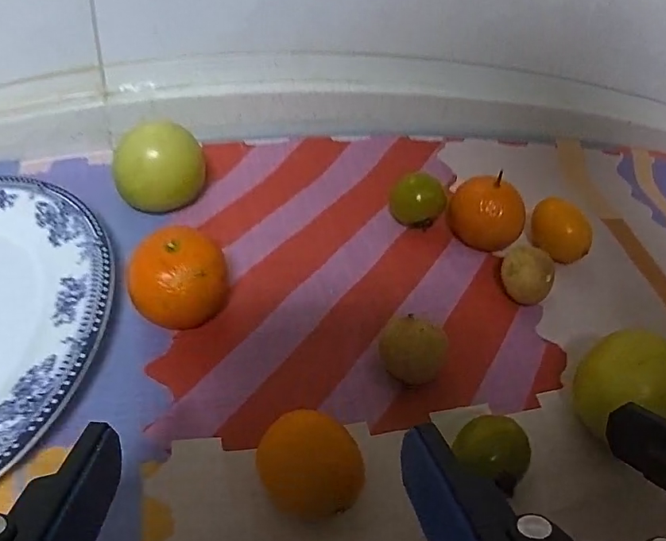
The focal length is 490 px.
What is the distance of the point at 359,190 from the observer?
27.7 cm

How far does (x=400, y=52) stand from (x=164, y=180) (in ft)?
0.546

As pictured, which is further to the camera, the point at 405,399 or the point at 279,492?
the point at 405,399

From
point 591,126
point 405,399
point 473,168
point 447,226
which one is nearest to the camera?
point 405,399

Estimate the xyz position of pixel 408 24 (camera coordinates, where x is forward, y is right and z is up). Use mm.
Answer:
(272, 51, 151)

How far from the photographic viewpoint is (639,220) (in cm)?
30.4

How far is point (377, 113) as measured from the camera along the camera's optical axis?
29.5 cm

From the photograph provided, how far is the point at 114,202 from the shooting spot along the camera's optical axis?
0.243m

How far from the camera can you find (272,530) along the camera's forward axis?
13.8 cm

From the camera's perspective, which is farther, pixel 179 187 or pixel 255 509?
pixel 179 187

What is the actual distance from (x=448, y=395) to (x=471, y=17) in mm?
232

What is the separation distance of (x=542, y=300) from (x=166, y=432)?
183mm

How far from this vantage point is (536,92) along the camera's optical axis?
316mm

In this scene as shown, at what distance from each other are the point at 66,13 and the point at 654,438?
0.325m

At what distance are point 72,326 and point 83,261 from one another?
0.127 feet

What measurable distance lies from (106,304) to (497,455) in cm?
15.5

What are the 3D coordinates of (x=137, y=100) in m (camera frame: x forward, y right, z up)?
(0.254, -0.110, 0.100)

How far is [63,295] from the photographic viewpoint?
185 mm

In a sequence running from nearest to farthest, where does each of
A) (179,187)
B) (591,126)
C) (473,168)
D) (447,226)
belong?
(179,187) < (447,226) < (473,168) < (591,126)

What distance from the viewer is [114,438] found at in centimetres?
10.2

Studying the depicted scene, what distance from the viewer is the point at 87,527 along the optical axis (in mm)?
80

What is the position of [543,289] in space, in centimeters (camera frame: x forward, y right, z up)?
(21.3, 9.8, -0.7)

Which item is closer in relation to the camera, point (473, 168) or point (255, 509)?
point (255, 509)
